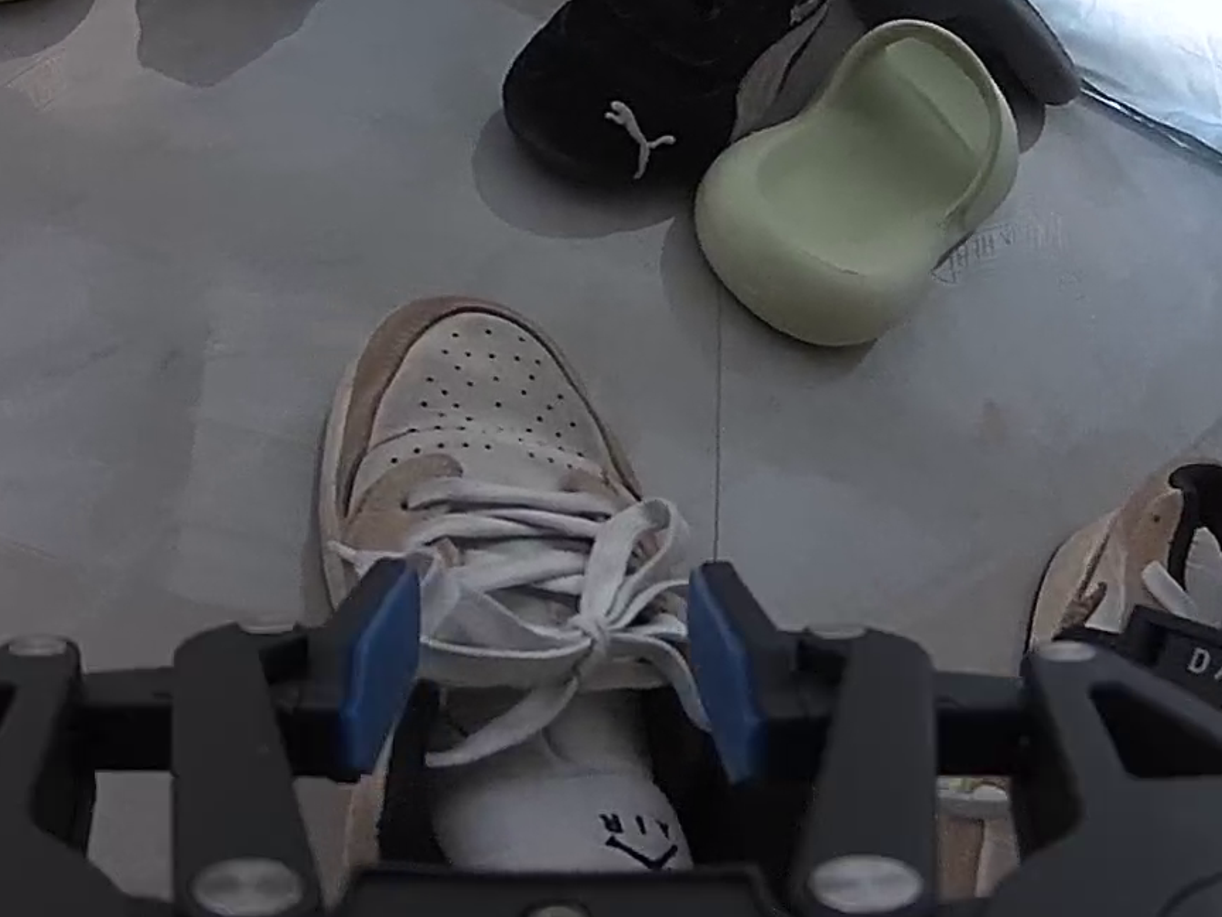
Width-wise, the pale green slide near [828, 218] comes in at 9 centimetres.
The camera depth at the tan sneaker near [467, 454] is 26 centimetres.
From the viewpoint of this photo, the black sneaker near [671, 53] is 42 centimetres away.
